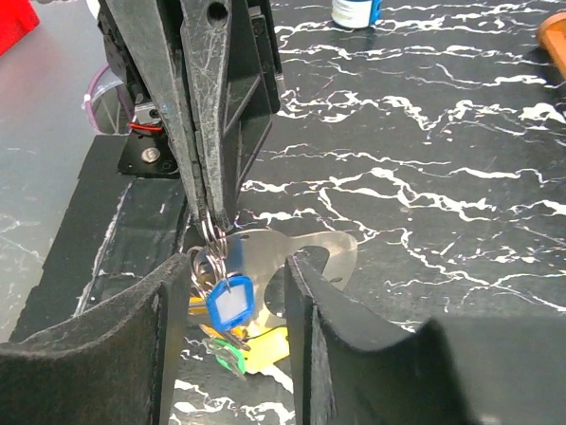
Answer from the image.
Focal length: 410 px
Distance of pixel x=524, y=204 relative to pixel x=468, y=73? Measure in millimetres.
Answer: Around 186 millimetres, point to point.
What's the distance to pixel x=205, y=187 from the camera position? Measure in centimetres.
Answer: 15.6 centimetres or so.
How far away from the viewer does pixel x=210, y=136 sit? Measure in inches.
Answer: The depth is 6.0 inches.
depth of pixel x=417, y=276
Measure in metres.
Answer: Estimated at 0.357 metres.
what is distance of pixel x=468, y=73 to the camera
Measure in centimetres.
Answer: Maybe 49.4 centimetres.
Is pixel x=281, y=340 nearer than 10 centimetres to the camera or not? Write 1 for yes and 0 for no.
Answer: 0
